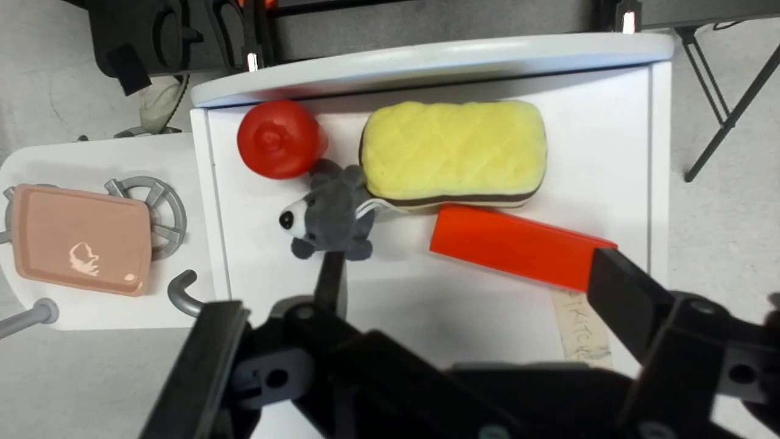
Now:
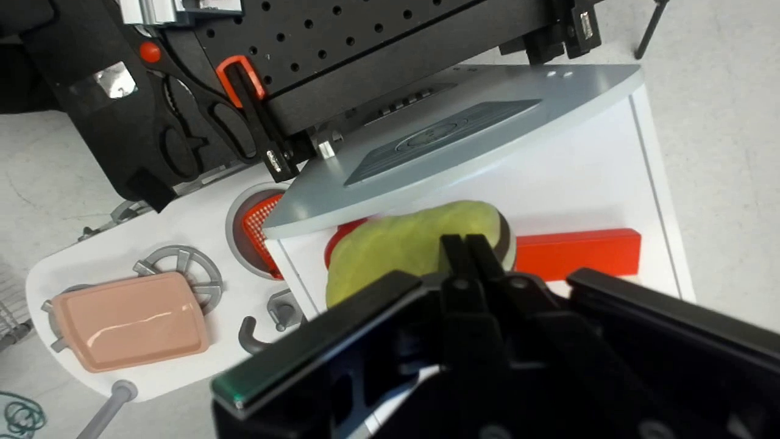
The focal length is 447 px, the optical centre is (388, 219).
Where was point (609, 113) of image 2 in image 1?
[623, 87]
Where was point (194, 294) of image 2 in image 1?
[151, 233]
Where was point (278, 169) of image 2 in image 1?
hidden
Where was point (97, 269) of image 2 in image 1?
[72, 175]
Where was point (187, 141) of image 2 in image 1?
[181, 30]
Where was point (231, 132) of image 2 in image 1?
[229, 37]
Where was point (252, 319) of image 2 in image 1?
[193, 274]
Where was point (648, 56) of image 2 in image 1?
[698, 181]
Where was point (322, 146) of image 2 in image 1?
hidden
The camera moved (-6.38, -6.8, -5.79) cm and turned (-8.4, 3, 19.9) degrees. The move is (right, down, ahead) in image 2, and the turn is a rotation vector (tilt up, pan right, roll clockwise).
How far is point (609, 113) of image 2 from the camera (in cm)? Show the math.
In image 1: (623, 87)
Lens distortion: small
Without the rotation = (623, 87) rotated by (8.4, -3, -19.9) degrees = (537, -56)
Disparity in y = -56 - 113 = -169 px
Pixels from centre = -56 - 219 = -275 px
Depth = (focal length * move down - pixels from centre * move ahead) / disparity = (447 * (-6.8) - (-275) * (-5.79)) / (-169) = (-3039.6 - 1592.25) / (-169) = -4631.85 / (-169) = 27.4 cm
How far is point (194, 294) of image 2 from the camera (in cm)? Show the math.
In image 1: (151, 233)
Lens distortion: small
Without the rotation = (151, 233) rotated by (8.4, -3, -19.9) degrees = (131, 254)
Disparity in x = 131 - 194 = -63 px
Pixels from centre = 131 - 388 = -257 px
Depth = (focal length * move right - pixels from centre * move ahead) / disparity = (447 * (-6.38) - (-257) * (-5.79)) / (-63) = (-2851.86 - 1488.03) / (-63) = -4339.89 / (-63) = 68.9 cm
